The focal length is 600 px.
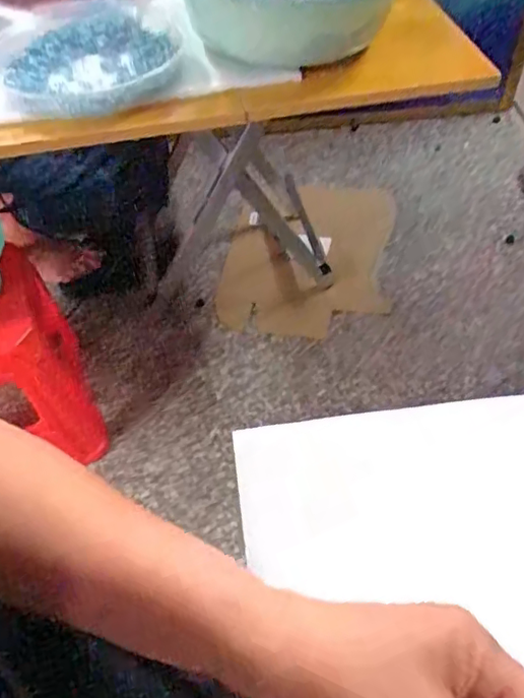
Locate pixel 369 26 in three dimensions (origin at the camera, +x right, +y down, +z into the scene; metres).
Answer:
(0.126, -0.381, 0.718)

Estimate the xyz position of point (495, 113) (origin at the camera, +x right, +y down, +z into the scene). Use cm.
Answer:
(63.8, -64.7, 168.4)

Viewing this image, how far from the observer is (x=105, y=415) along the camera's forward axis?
1.043 m

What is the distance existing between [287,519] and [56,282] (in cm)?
97.3

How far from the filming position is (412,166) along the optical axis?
1601mm

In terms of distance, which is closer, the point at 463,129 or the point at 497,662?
the point at 497,662

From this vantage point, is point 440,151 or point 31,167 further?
point 440,151

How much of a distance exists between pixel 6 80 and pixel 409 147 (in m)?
1.145

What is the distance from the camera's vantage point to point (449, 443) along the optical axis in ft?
1.213

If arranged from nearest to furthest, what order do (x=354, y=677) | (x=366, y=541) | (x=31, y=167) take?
(x=354, y=677) < (x=366, y=541) < (x=31, y=167)

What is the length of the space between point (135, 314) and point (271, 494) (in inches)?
34.43

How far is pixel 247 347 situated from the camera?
1.123 m

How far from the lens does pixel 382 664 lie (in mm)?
229

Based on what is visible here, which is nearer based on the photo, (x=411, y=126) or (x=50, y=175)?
(x=50, y=175)

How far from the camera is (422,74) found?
3.104 ft

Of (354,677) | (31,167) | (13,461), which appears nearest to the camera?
(354,677)

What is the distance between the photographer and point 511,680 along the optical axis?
0.781 ft

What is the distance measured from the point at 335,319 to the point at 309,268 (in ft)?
0.772

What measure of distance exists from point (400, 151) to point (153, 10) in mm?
916

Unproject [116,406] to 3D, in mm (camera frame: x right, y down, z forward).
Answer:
(-260, 103, 1052)

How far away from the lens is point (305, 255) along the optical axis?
4.436 ft

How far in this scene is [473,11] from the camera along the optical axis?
1.526 metres

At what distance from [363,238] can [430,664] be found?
1234mm
